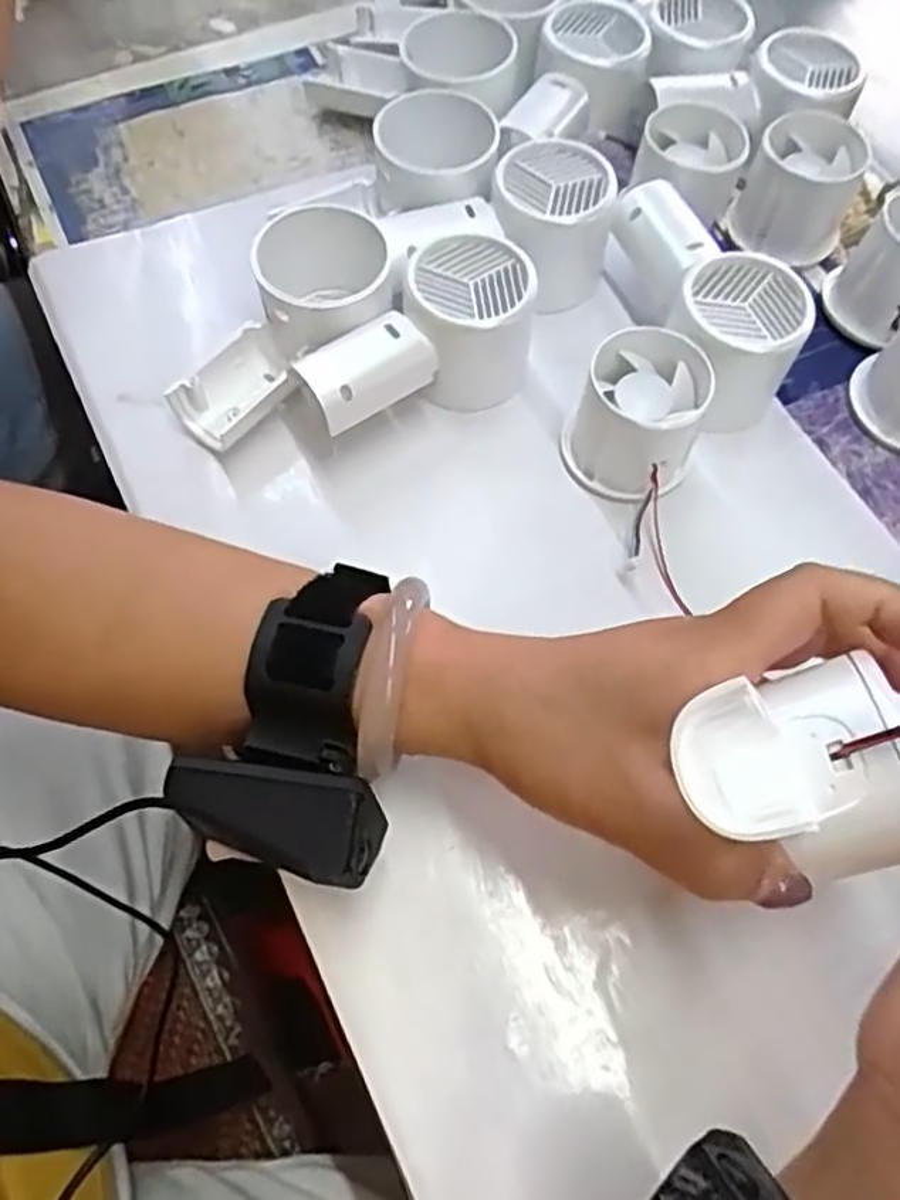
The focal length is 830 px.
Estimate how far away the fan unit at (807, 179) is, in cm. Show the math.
Edge pixels: (831, 113), (770, 257)
Real size ≈ 7.9 cm
Size in the image = √((831 - 770)² + (257 - 113)²) = 156 px
Depth = focal length · real size / size in the image = 830 · 7.9 / 156 = 42.0 cm
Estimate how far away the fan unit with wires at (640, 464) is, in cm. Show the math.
Edge pixels: (652, 326), (626, 569)
Real size ≈ 10.5 cm
Size in the image = √((652 - 626)² + (569 - 326)²) = 244 px
Depth = focal length · real size / size in the image = 830 · 10.5 / 244 = 35.7 cm
